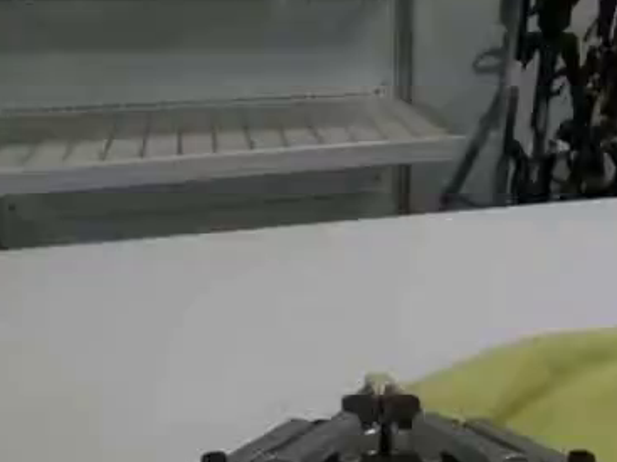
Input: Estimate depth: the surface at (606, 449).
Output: 23.4 cm
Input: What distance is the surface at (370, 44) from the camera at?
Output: 122.9 cm
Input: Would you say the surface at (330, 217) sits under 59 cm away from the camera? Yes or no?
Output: no
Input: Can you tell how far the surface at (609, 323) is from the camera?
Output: 32.6 cm
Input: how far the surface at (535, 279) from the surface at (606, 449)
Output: 16.2 cm
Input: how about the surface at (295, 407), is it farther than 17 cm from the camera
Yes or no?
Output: yes
